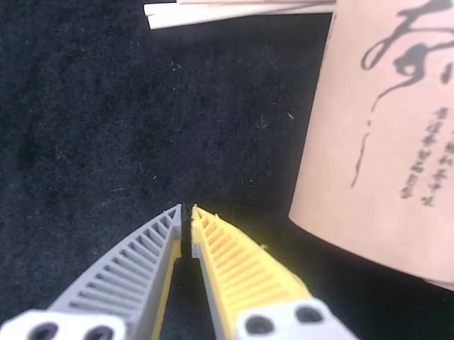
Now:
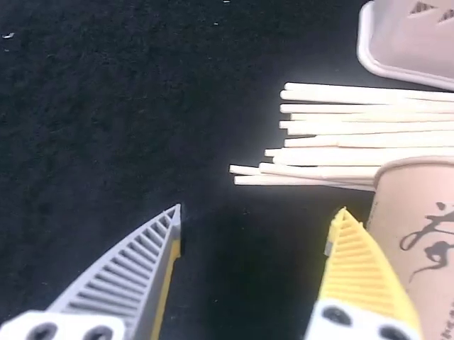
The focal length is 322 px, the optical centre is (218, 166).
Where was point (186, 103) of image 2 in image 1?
out of view
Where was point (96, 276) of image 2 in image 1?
on the gripper
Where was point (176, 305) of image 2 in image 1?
[110, 186]
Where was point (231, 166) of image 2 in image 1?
[146, 6]
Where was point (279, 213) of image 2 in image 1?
[217, 58]
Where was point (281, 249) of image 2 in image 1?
[224, 102]
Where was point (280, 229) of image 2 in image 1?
[220, 78]
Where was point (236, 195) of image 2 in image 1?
[158, 44]
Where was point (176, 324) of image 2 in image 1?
[116, 205]
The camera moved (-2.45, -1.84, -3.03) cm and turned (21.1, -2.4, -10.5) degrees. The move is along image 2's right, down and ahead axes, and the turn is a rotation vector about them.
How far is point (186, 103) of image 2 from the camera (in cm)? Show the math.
In image 1: out of view, so can't triangulate
Estimated depth ≈ 20.1 cm
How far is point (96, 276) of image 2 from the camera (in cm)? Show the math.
In image 1: it moves with the camera, so can't triangulate
Estimated depth ≈ 9.0 cm
